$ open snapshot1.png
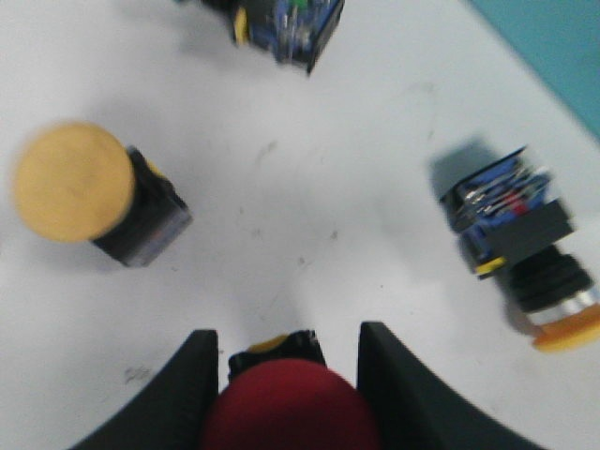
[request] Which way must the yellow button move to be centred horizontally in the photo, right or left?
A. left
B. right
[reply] B
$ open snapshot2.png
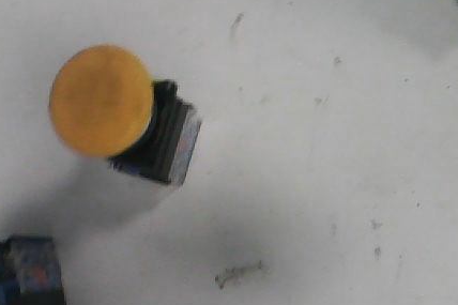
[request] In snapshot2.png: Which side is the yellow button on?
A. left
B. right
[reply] A
